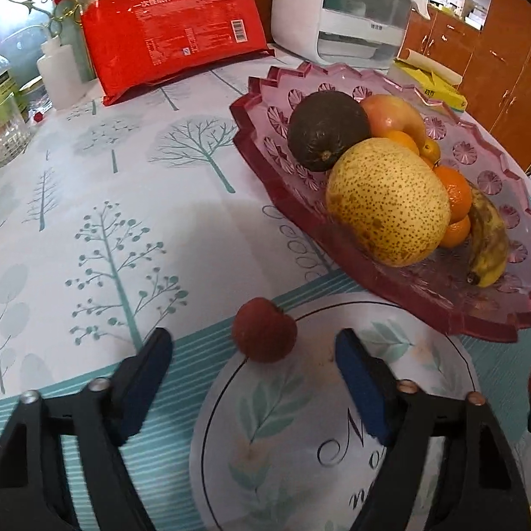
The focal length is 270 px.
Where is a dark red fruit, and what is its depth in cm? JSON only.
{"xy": [264, 334], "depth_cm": 11.9}
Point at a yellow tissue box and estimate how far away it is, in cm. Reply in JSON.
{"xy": [439, 90], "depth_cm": 27.6}
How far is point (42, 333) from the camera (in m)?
0.14
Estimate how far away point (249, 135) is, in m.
0.12
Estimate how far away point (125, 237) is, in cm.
17.4
